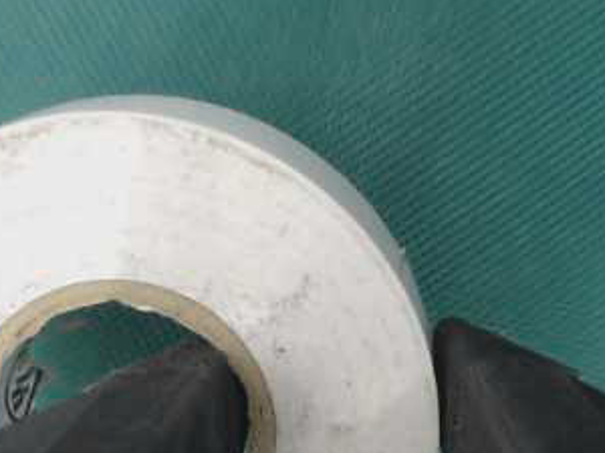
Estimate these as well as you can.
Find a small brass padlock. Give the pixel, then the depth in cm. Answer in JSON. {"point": null, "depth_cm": null}
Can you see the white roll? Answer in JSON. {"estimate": true}
